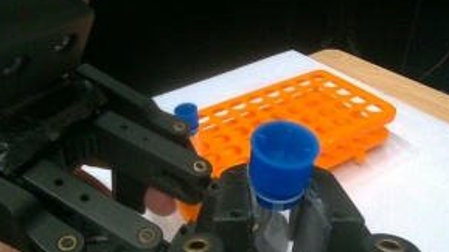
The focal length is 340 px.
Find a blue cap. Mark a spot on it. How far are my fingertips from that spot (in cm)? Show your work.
Where the fingertips would meet: pixel (266, 194), depth ≈ 11.2 cm
Blue cap: pixel (283, 140), depth ≈ 7.3 cm
Ahead = object depth − fingertip depth = 7.3 − 11.2 = -3.9 cm
Right of the fingertips ≈ 0.1 cm
Down from the fingertips ≈ -1.4 cm
Distance = √(ahead² + right² + down²) = √((-3.9)² + 0.1² + (-1.4)²) = 4.1 cm
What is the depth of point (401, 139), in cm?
38.3
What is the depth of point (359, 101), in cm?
36.5
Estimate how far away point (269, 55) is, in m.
1.449
